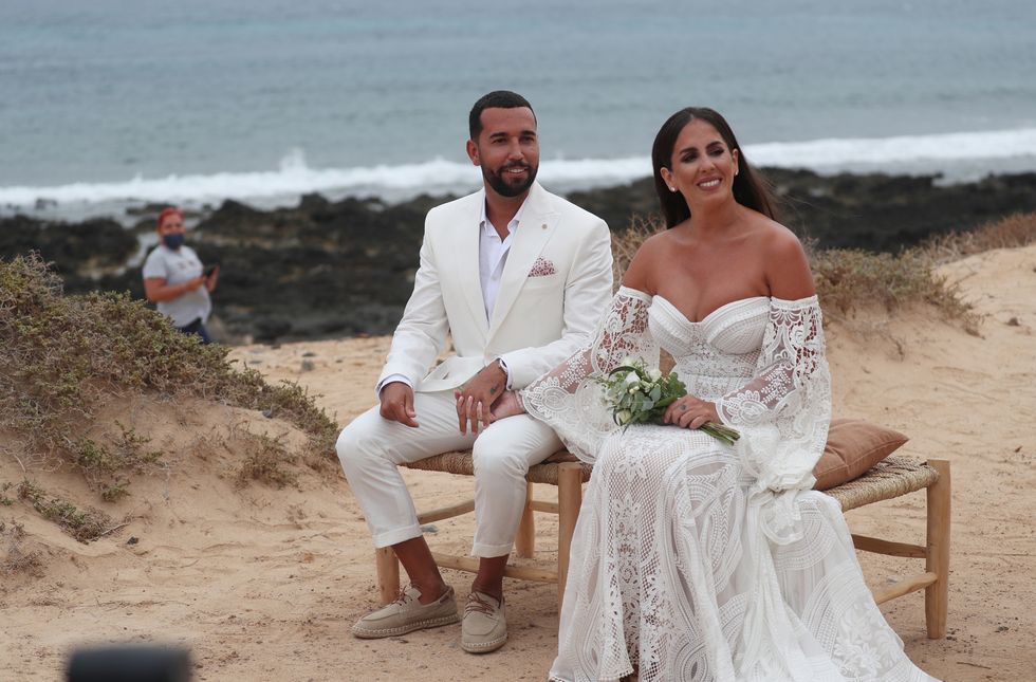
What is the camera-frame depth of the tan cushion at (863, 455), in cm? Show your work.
Edge pixels: (826, 441), (907, 440)
Actual span across the view ≈ 28.9 cm
Span in the image = √((907 - 826)² + (441 - 440)²) = 81 px
Focal length ≈ 1230 px
Distance = focal length × actual span / span in the image = 1230 × 28.9 / 81 = 438.9 cm
